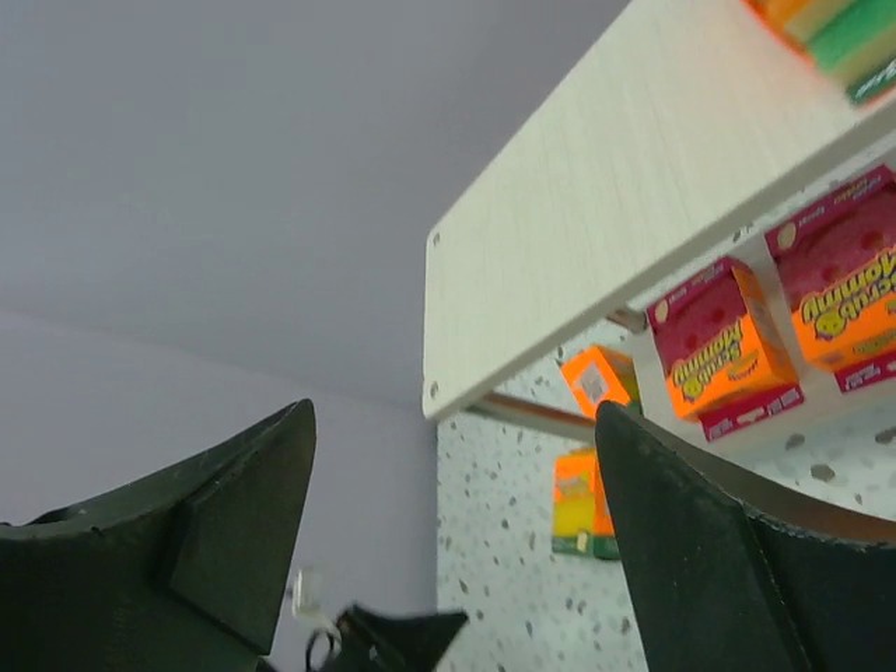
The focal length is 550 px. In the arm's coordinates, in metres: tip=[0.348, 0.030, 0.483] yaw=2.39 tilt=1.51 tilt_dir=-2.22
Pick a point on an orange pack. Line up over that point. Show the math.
Orange pack: at (720, 349)
Spot straight below the gripper: (741, 494)
Offset right in the picture ≈ -0.114 m
Offset up in the picture ≈ 0.210 m
Picture right, in the arm's axes = (cos(yaw), sin(yaw)) = (cos(2.39), sin(2.39)) = (-0.731, 0.683)
Picture up, in the arm's axes = (-sin(yaw), cos(yaw)) = (-0.683, -0.731)
Move = offset right × picture right + offset up × picture up = -0.114 × (-0.731, 0.683) + 0.210 × (-0.683, -0.731) = (-0.060, -0.231) m
New position = tip + move = (0.348, 0.030) + (-0.060, -0.231) = (0.288, -0.201) m
Distance to move = √((-0.060)² + (-0.231)²) = 0.239 m
Lined up before the move (within 0.02 m)? 0.239 ≥ 0.02, so no
